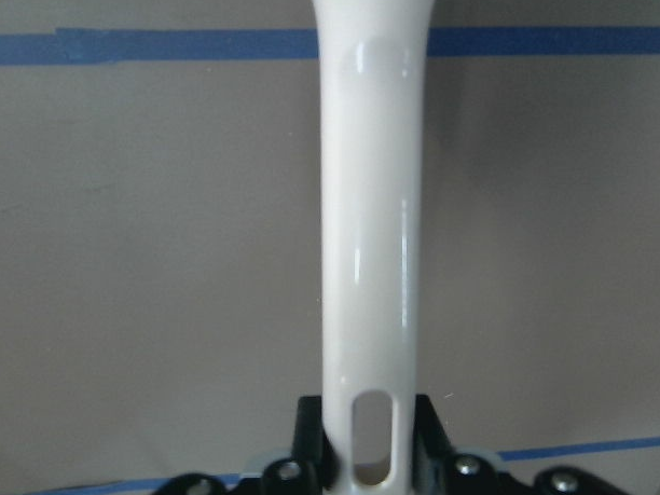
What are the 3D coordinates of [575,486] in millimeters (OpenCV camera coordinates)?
(50, 49, 103)

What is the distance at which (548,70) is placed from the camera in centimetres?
19.0

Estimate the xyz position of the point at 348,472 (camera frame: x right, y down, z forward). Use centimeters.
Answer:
(0.5, 5.9, 13.2)

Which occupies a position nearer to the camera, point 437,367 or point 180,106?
point 180,106

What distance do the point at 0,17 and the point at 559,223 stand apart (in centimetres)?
23.0

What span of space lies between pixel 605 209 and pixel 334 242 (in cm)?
15.8

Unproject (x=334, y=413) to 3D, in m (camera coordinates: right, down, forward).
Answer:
(0.001, 0.044, 0.132)

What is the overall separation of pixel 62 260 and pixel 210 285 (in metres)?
0.062

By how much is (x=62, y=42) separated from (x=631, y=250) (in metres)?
0.255

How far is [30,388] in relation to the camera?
243mm

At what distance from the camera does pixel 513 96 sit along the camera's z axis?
0.636ft

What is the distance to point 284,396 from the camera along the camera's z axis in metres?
0.265

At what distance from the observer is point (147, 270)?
8.49 inches

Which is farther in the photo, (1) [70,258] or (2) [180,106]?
(1) [70,258]

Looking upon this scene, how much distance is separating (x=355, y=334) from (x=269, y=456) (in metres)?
0.194

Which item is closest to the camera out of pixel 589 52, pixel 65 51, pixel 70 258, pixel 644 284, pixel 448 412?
pixel 65 51

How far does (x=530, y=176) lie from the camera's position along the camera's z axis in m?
0.213

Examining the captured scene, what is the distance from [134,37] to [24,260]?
4.14 inches

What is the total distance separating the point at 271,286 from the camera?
0.227 m

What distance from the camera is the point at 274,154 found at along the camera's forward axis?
0.640 ft

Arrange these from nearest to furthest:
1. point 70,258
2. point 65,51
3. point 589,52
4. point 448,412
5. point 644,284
point 65,51, point 589,52, point 70,258, point 644,284, point 448,412

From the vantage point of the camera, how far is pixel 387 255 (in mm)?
125
